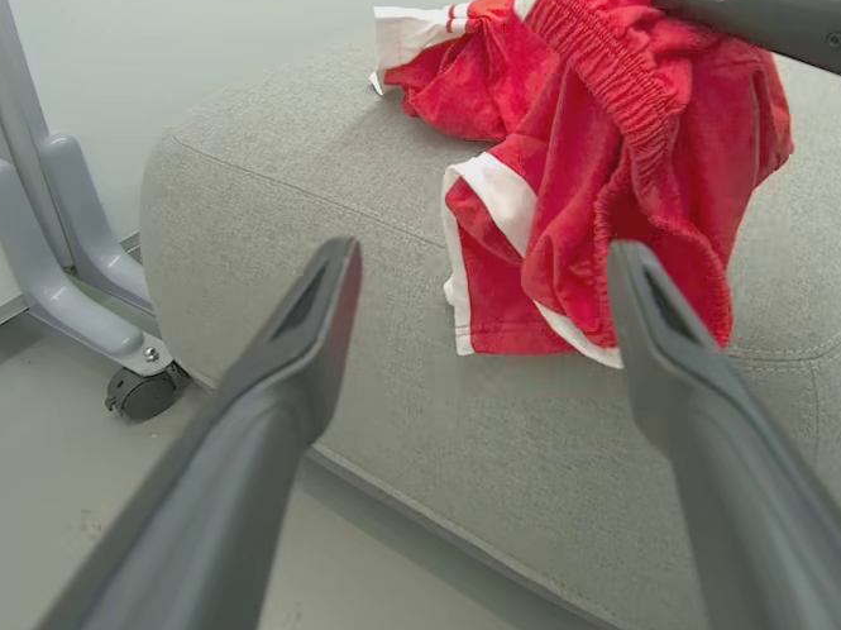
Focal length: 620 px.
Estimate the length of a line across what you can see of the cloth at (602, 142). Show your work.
Physical span ≈ 15.7 cm
Endpoints: (442, 191), (782, 89)
Span in the image = √((782 − 442)² + (191 − 89)²) = 355 px
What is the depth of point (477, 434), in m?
0.400
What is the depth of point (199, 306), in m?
0.511
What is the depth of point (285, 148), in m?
0.459
